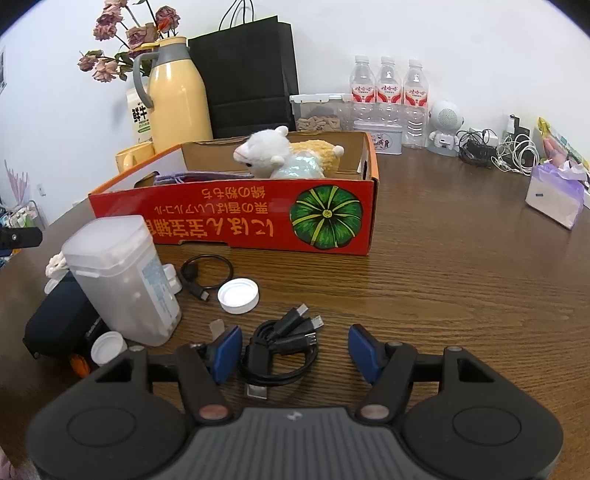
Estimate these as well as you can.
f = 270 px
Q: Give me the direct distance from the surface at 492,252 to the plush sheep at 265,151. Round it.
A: 26 centimetres
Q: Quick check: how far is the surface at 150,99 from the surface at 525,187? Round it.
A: 77 centimetres
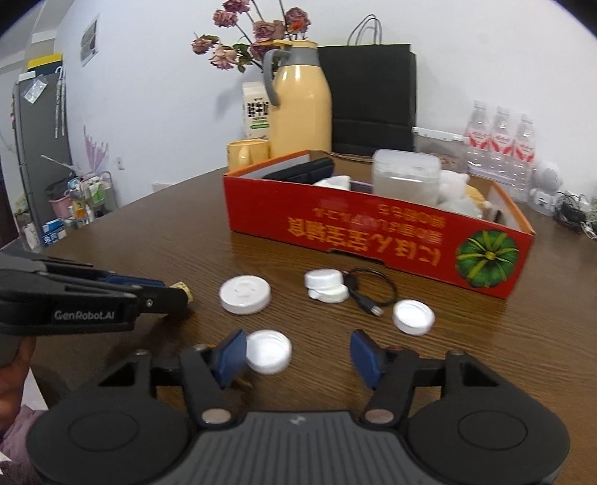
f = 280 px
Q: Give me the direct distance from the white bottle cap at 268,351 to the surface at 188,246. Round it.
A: 20 centimetres
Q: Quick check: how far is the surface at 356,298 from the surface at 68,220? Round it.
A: 232 centimetres
